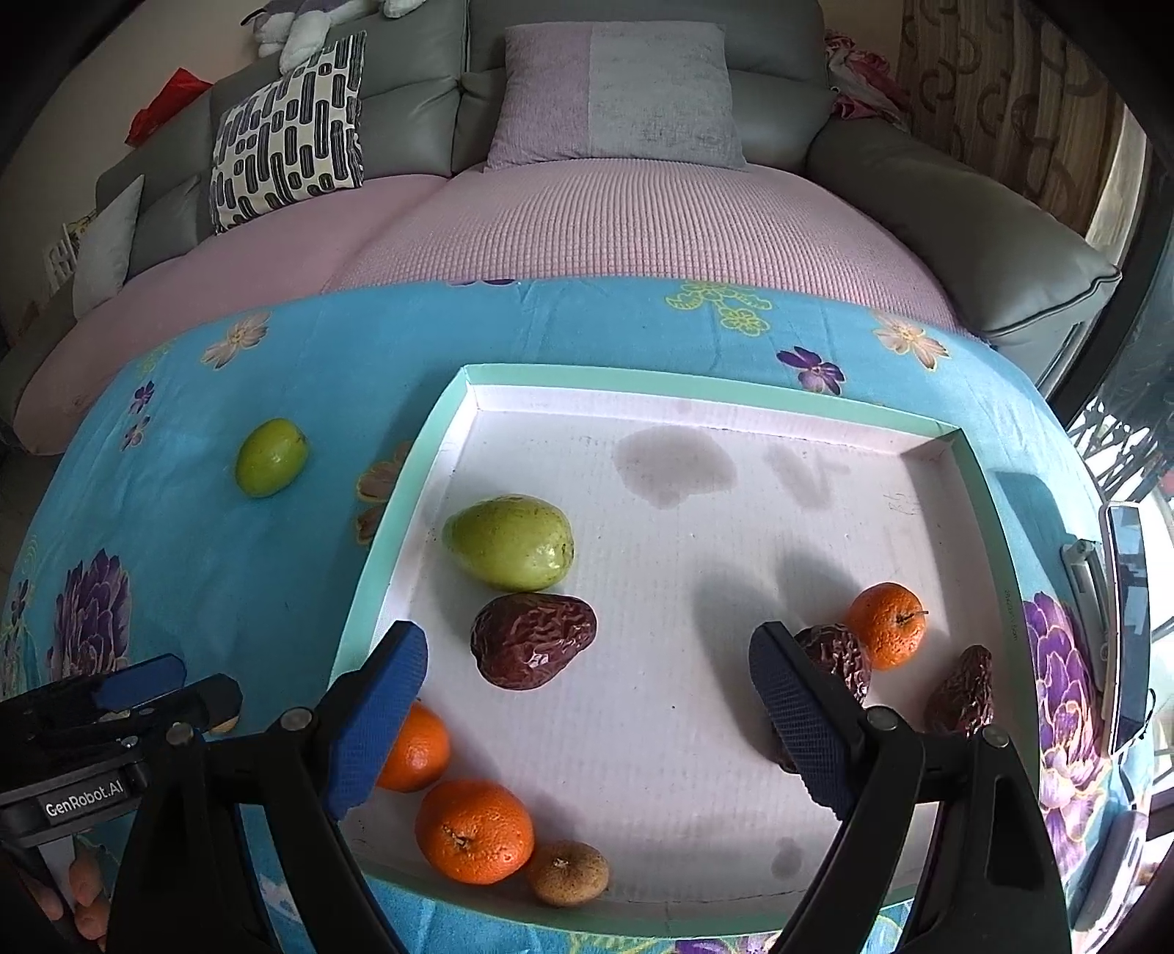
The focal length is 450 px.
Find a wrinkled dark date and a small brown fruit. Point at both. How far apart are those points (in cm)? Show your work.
Wrinkled dark date: pixel (523, 641), depth ≈ 14.3 cm
Small brown fruit: pixel (564, 872), depth ≈ 10.6 cm
Offset in the image plane ≈ 7.2 cm
Depth offset = 14.3 - 10.6 = 3.7 cm
Straight-line distance = √(offset in the image plane² + depth offset²) = √(7.2² + 3.7²) = 8.1 cm
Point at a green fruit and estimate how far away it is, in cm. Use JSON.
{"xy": [515, 541], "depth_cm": 16.0}
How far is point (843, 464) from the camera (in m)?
0.218
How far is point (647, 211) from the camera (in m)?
0.401
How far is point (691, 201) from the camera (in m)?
0.419
